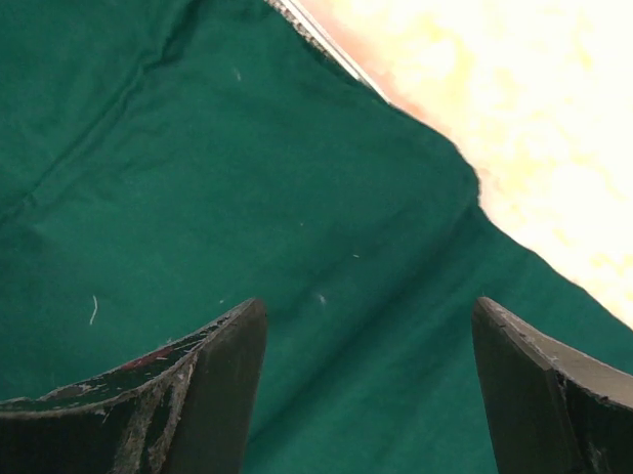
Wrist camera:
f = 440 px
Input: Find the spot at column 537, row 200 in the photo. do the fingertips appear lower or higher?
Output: Lower.
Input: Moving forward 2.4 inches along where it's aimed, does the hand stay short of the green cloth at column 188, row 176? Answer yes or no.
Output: Yes.
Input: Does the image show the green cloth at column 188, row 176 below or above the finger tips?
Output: Above.
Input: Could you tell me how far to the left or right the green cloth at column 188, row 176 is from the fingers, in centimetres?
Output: Left 11 centimetres.
